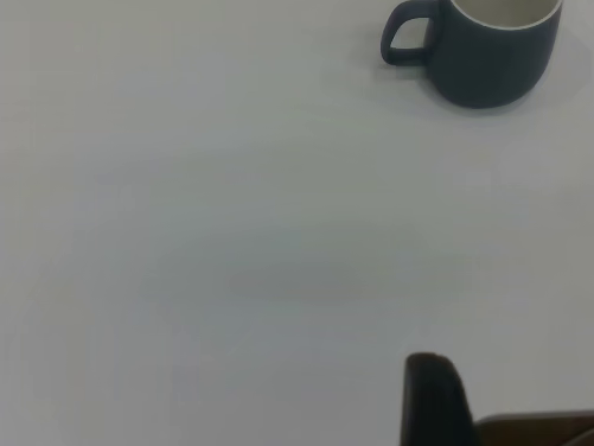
camera to pixel 343,291 distance pls
A rough figure will do. Spell it out.
Forty-nine centimetres.

Find the distance between pixel 109,271 and pixel 446,246. A rough figure will do. Spell it out.
Twenty-three centimetres.

For pixel 566,68 and pixel 493,262, whose distance to the camera is larger?
Pixel 566,68.

If I'm looking through this camera, how far away is pixel 446,246? A rough figure will do. Spell it out.
Fifty centimetres.

How far is pixel 566,68 away from pixel 511,286? A rough figure will do. Spell it out.
Nineteen centimetres.

